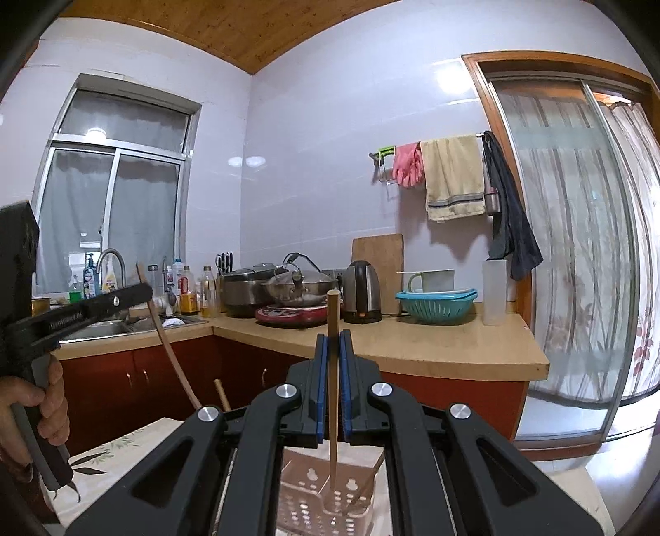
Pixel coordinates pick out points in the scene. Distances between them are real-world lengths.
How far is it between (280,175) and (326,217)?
50.1cm

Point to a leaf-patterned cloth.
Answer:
(120, 449)

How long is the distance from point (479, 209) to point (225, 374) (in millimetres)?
1252

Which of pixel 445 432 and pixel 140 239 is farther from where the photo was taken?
pixel 140 239

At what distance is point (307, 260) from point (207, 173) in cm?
99.5

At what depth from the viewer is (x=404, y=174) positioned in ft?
3.126

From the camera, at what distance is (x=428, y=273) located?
0.877 metres

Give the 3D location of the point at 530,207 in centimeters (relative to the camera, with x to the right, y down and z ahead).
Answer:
(96.9, -34.9, 92.4)

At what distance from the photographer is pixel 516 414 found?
0.382 meters

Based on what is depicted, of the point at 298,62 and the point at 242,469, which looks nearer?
the point at 242,469

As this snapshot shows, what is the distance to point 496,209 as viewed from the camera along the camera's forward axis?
0.773 metres

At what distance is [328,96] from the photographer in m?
1.304

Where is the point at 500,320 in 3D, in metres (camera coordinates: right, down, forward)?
(0.538, 0.135, 0.674)

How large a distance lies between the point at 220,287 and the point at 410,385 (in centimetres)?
102.7

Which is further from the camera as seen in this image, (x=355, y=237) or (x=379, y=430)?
(x=355, y=237)

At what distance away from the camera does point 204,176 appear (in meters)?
1.516

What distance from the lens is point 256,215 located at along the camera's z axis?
1666 millimetres

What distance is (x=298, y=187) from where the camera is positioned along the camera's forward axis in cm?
144.2

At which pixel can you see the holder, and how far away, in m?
(365,490), 0.230 m
